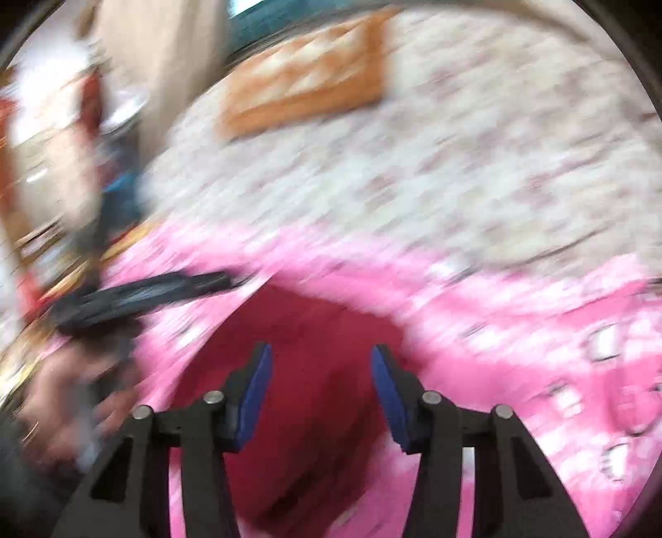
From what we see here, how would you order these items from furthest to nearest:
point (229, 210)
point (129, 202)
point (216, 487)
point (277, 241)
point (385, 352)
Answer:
point (129, 202) > point (229, 210) > point (277, 241) > point (385, 352) > point (216, 487)

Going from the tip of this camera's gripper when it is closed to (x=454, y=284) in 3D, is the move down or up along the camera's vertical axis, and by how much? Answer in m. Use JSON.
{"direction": "up", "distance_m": 0.034}

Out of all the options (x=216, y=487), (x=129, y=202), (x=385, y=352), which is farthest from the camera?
(x=129, y=202)

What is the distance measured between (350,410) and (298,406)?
1.78 inches

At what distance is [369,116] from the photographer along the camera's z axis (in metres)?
0.350

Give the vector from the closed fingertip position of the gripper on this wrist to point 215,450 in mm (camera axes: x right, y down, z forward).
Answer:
(-30, 10, -75)

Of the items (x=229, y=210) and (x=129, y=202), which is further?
(x=129, y=202)

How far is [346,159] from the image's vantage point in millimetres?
394

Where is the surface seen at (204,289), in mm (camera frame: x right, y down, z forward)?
(-82, 5, 167)

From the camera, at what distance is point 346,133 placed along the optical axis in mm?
382

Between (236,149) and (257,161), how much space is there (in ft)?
0.270

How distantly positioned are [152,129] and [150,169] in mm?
177

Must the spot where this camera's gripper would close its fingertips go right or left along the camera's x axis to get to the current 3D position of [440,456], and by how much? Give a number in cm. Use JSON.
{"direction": "right", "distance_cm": 3.1}

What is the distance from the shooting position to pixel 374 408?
0.186 metres

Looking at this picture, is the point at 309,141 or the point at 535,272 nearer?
the point at 535,272

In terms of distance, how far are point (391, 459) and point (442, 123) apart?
0.424 meters

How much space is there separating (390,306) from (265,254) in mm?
228

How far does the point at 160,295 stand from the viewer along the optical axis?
136mm

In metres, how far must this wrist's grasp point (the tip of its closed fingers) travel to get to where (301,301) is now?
0.189

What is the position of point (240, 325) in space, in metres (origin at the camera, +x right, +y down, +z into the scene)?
(-0.095, 0.051, 0.288)

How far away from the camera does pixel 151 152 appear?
2.511ft

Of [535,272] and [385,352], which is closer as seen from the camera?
[385,352]

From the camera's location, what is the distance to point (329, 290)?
370mm

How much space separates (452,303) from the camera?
297mm

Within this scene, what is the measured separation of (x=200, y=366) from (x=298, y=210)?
300mm

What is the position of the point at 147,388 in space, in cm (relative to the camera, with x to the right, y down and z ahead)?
(-21.7, 13.3, 24.4)

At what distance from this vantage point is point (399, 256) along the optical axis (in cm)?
32.6
